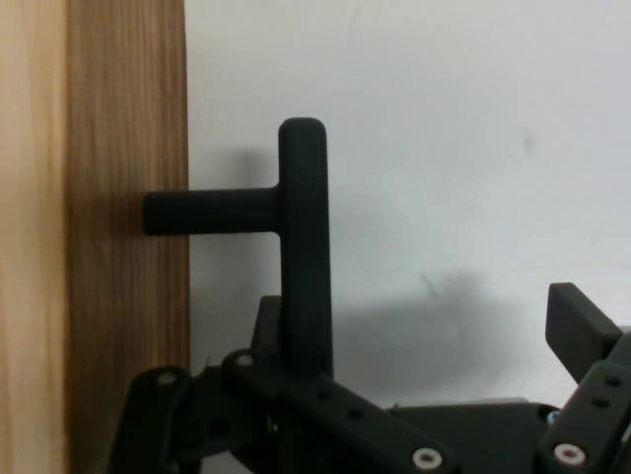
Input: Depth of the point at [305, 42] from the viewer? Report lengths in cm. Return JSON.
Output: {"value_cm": 24.4}
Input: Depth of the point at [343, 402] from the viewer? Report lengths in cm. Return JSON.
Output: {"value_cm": 11.2}
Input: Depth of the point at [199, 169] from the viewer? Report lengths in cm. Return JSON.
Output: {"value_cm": 24.3}
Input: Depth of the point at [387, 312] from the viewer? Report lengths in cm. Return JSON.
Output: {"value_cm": 23.4}
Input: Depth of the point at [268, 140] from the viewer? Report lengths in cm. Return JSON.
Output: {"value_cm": 24.2}
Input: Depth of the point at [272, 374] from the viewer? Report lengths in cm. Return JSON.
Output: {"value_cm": 12.6}
